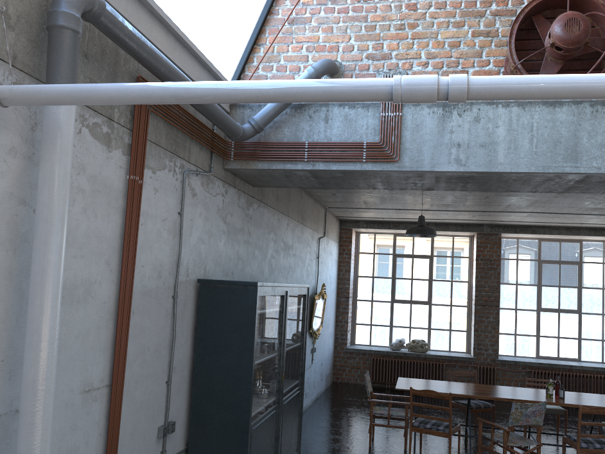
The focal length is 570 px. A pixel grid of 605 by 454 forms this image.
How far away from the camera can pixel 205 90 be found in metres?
2.42

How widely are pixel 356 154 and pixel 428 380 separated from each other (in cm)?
482

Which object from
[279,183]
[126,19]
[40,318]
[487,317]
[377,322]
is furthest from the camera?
[377,322]

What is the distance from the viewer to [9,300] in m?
2.87

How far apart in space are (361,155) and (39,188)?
3.29 metres

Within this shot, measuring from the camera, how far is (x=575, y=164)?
5100 mm

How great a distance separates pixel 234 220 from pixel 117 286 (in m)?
2.43

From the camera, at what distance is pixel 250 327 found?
501 centimetres

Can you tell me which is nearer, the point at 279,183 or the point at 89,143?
the point at 89,143

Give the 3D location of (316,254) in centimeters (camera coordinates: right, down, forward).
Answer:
(27, 53, 1096)

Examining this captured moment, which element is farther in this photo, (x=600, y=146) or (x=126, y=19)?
(x=600, y=146)

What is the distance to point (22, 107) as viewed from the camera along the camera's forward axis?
9.62ft

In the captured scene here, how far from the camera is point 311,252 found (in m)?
10.5

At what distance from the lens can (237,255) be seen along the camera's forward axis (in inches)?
250

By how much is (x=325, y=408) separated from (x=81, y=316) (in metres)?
7.86

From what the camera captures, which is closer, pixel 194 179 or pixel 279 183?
pixel 194 179

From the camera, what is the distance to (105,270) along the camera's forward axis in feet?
12.2

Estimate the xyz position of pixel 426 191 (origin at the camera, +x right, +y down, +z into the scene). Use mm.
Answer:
(2018, -573, 9234)

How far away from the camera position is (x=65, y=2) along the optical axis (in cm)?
291

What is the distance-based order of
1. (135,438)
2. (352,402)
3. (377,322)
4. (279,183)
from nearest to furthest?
(135,438) → (279,183) → (352,402) → (377,322)

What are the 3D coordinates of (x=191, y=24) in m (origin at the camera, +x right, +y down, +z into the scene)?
(-0.93, -1.70, 4.83)

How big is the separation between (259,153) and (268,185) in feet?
3.38

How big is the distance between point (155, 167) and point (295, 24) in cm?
249
